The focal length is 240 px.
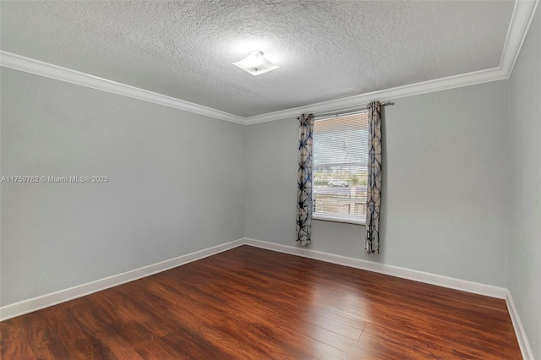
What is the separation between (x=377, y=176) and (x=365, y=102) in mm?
1127

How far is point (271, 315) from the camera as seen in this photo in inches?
95.4

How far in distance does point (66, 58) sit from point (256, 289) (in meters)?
3.26

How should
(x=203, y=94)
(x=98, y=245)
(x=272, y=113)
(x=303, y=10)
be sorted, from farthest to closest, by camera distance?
(x=272, y=113), (x=203, y=94), (x=98, y=245), (x=303, y=10)

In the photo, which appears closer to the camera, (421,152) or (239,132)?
(421,152)

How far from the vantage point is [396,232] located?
133 inches

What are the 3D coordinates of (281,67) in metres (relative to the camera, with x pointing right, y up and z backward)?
(0.12, 1.25, -2.67)

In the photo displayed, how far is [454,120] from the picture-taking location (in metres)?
2.99

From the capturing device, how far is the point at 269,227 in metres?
4.71

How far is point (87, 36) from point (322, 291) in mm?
3526

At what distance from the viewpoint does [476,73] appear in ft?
9.16

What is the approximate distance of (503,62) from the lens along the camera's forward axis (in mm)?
2502

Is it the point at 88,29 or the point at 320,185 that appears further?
the point at 320,185

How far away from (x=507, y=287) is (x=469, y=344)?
1.20 metres

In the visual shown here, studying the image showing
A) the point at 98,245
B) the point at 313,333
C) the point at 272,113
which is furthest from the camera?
the point at 272,113

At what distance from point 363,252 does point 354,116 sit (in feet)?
6.91

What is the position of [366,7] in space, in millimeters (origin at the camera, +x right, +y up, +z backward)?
(681, 1228, -1716)

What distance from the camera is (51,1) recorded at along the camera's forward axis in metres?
1.65

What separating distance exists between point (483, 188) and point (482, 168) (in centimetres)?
24

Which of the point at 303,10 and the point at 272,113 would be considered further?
the point at 272,113

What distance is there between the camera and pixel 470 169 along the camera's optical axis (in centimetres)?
291

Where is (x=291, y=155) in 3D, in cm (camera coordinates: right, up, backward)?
(38, 46, -443)

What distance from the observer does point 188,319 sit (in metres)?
2.35
